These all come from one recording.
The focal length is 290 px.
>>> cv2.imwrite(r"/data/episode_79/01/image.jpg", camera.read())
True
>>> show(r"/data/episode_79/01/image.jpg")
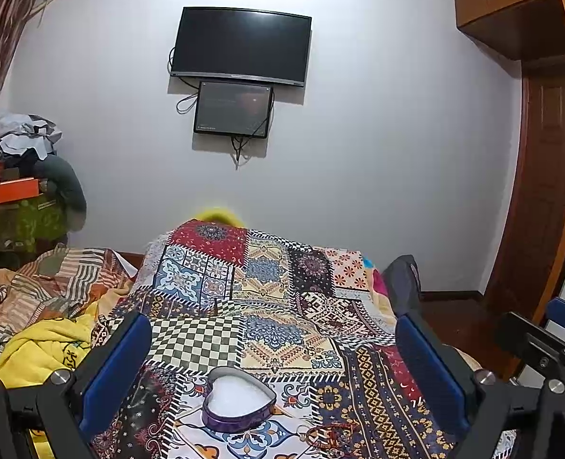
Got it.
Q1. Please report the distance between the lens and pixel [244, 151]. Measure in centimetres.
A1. 157.3

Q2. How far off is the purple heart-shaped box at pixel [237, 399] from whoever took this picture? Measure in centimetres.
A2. 34.7

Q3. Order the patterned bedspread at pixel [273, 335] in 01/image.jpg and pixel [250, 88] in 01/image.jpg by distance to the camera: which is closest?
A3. patterned bedspread at pixel [273, 335] in 01/image.jpg

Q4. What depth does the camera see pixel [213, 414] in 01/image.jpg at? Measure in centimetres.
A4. 29.9

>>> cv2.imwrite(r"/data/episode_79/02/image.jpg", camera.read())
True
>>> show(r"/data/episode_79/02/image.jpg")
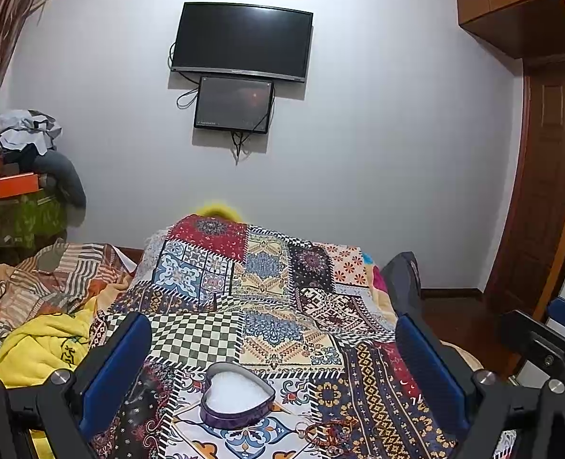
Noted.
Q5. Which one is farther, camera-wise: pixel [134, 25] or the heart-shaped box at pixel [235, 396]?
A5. pixel [134, 25]

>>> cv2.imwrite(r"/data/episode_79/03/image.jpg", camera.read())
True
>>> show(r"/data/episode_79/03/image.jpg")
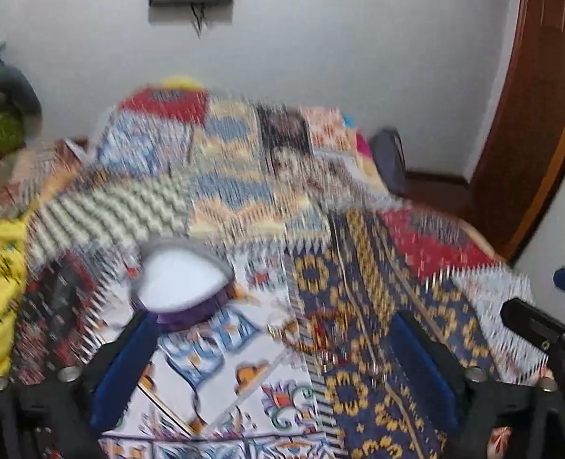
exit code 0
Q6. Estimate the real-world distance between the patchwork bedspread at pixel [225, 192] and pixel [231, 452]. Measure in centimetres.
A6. 30.6

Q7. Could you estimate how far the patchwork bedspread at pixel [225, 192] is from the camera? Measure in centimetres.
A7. 38.2

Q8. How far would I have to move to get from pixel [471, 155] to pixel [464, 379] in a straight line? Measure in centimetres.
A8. 244.6

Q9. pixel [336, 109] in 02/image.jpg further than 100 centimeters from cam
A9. yes

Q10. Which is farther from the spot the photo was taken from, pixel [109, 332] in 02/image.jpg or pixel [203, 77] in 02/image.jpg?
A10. pixel [203, 77] in 02/image.jpg

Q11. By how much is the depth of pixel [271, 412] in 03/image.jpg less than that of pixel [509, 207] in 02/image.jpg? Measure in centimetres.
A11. 157.4

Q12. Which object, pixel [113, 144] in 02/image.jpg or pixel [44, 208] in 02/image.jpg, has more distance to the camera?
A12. pixel [113, 144] in 02/image.jpg

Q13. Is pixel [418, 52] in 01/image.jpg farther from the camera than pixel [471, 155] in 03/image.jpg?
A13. no

